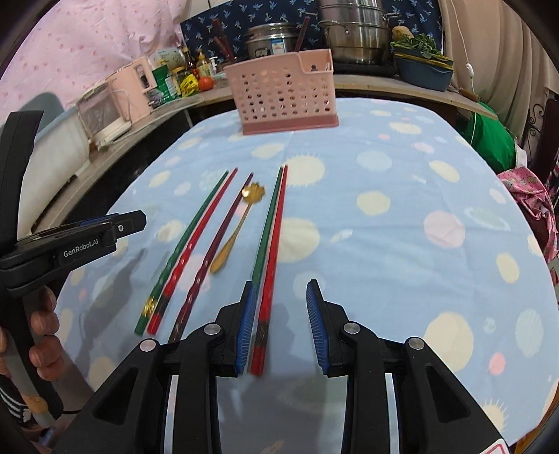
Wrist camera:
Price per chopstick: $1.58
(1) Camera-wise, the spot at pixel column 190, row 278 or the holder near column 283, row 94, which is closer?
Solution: spot at pixel column 190, row 278
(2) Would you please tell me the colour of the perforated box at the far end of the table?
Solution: Pink
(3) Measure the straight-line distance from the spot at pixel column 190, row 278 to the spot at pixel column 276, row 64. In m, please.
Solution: 0.336
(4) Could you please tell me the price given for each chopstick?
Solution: $1.58 per chopstick
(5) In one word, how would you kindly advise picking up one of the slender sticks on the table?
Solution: Gently
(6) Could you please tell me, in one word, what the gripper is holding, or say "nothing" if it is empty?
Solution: Nothing
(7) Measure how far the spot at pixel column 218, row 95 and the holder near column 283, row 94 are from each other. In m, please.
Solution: 0.467
